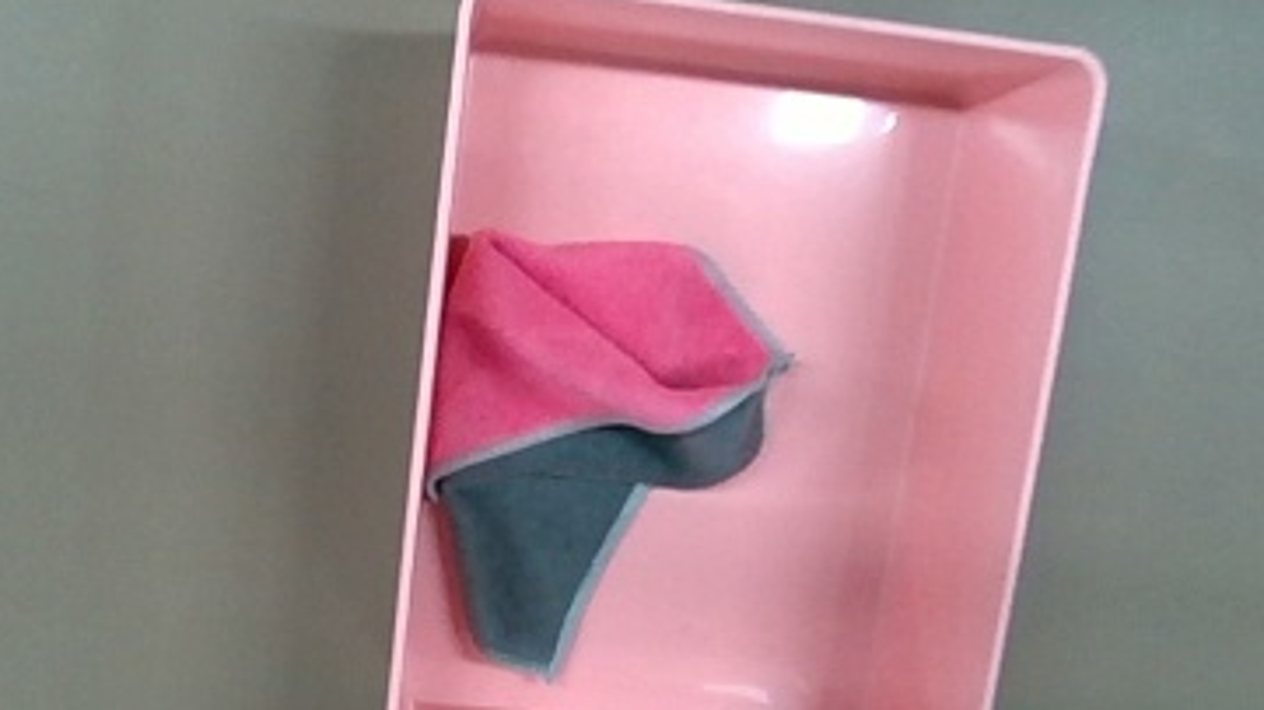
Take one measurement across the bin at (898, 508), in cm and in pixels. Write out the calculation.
Real span ≈ 25.2 cm
Opposite edges: (422, 391), (1033, 473)
Apparent span = √((1033 − 422)² + (473 − 391)²) = 616 px
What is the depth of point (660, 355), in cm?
58.4
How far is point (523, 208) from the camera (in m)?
0.589
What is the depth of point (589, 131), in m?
0.585
